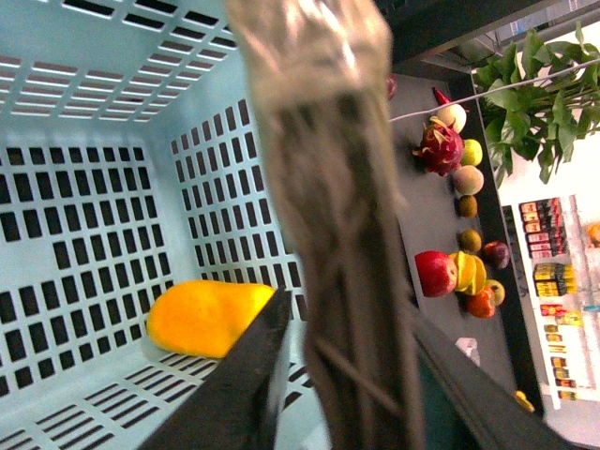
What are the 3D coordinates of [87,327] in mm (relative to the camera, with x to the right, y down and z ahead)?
(-170, 78, 297)

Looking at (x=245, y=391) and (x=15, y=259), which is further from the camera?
(x=15, y=259)

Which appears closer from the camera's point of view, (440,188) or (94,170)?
(94,170)

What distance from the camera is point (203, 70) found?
0.925 feet

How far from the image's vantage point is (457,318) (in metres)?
0.972

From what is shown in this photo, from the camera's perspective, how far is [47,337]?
0.275 metres

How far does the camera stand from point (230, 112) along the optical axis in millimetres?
300

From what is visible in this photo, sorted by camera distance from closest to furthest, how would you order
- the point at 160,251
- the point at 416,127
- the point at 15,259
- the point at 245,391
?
1. the point at 245,391
2. the point at 15,259
3. the point at 160,251
4. the point at 416,127

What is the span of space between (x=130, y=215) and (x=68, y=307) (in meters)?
0.091

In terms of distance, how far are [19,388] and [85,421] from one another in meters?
0.051

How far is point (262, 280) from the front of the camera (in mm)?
321

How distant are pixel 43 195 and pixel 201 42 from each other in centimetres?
16.8

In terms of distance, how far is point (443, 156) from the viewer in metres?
0.879

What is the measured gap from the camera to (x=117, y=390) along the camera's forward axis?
11.55 inches

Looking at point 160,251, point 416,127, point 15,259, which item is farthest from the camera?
point 416,127

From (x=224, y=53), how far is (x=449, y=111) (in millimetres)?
844

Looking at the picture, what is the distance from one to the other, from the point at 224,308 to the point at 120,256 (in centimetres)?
11.1

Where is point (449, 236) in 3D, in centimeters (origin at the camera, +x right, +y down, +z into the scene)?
(40.6, 1.9, 101.4)

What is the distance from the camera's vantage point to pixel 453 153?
2.874 ft

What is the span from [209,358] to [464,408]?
28.7 cm

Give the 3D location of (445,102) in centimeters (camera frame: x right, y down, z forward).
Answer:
(42.8, -37.3, 109.1)

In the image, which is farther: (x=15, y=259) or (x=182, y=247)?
(x=182, y=247)

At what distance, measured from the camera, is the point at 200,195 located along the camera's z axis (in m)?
0.343
